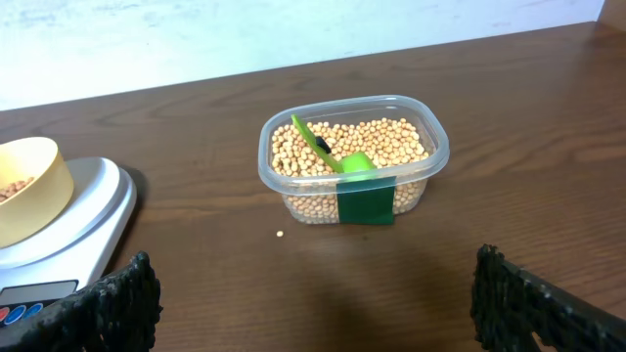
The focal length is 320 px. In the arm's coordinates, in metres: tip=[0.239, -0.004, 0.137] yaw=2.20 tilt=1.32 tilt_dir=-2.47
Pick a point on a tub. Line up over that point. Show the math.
Tub: pixel (366, 199)
Going straight down, the gripper lands: below the picture
Offset right in the picture: about 0.030 m
Offset up in the picture: about 0.136 m
Picture right, in the arm's axes = (cos(yaw), sin(yaw)) = (cos(2.20), sin(2.20)) = (-0.589, 0.808)
Picture up, in the arm's axes = (-sin(yaw), cos(yaw)) = (-0.808, -0.589)
Move = offset right * picture right + offset up * picture up = 0.030 * (-0.589, 0.808) + 0.136 * (-0.808, -0.589) = (-0.128, -0.056) m
Goal = tip + move = (0.239, -0.004) + (-0.128, -0.056) = (0.111, -0.060) m
Distance to move = sqrt((-0.128)^2 + (-0.056)^2) = 0.140 m
Lined up before moving (within 0.02 m)? 0.140 >= 0.02, so no
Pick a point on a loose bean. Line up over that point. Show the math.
Loose bean: pixel (281, 233)
Going straight down, the gripper lands: below the picture
Offset right in the picture: about -0.048 m
Offset up in the picture: about 0.143 m
Picture right, in the arm's axes = (cos(yaw), sin(yaw)) = (cos(2.20), sin(2.20)) = (-0.589, 0.808)
Picture up, in the arm's axes = (-sin(yaw), cos(yaw)) = (-0.808, -0.589)
Move = offset right * picture right + offset up * picture up = -0.048 * (-0.589, 0.808) + 0.143 * (-0.808, -0.589) = (-0.087, -0.123) m
Goal = tip + move = (0.239, -0.004) + (-0.087, -0.123) = (0.152, -0.127) m
Distance to move = sqrt((-0.087)^2 + (-0.123)^2) = 0.151 m
Lined up before moving (within 0.02 m)? 0.151 >= 0.02, so no
